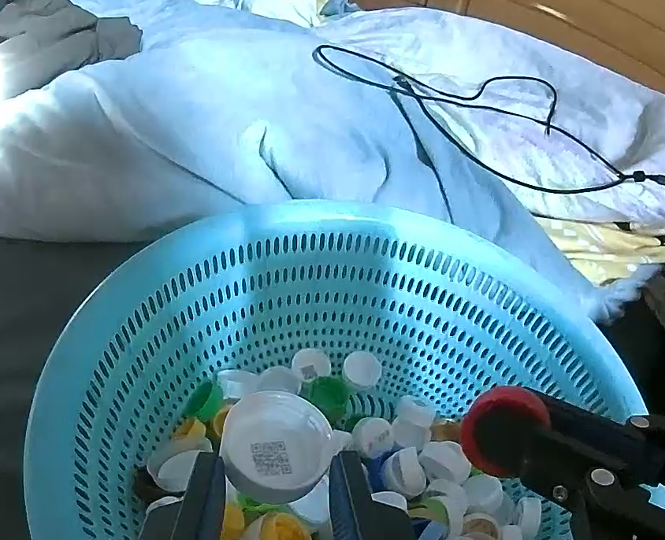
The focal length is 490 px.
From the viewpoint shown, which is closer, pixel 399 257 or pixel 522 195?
pixel 399 257

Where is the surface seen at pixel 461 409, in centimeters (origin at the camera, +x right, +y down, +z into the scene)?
(10.3, 10.6, 35.9)

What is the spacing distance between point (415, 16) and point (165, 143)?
545mm

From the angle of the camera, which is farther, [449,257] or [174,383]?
[449,257]

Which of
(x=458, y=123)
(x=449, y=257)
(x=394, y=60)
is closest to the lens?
(x=449, y=257)

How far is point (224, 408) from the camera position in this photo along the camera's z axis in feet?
0.974

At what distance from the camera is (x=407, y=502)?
266 millimetres

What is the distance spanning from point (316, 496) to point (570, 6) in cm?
109.6

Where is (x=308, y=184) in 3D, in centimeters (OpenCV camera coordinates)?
(-2.1, -7.9, 44.2)

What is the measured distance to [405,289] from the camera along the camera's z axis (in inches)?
14.46

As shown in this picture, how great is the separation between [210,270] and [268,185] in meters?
0.162

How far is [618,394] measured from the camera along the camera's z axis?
265 millimetres

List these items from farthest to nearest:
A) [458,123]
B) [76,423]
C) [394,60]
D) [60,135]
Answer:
[394,60]
[458,123]
[60,135]
[76,423]

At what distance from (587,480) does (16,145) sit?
23.72 inches

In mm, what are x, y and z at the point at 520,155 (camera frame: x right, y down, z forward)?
(223, -140, 534)

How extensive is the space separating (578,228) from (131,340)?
1.628ft

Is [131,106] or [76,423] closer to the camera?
[76,423]

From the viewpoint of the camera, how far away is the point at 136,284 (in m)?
0.264

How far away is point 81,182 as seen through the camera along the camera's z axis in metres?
0.455

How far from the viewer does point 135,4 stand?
2.984 feet

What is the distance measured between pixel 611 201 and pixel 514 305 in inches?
10.65

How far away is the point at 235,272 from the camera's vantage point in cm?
32.3

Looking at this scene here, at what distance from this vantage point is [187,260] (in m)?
0.292
